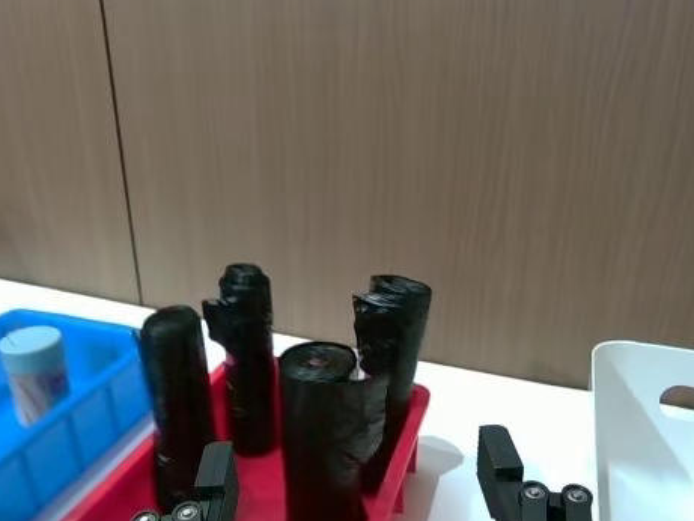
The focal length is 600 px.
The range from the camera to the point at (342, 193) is 62.2 centimeters.
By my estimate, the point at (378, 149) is 59.3 centimeters from the camera.
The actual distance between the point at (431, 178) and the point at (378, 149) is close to 6.0 centimeters.
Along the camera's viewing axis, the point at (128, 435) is 52.1 centimeters out.
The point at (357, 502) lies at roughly 36.0 centimeters from the camera.
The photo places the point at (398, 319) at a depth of 41.9 centimeters.
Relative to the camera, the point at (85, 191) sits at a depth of 73.9 centimeters.
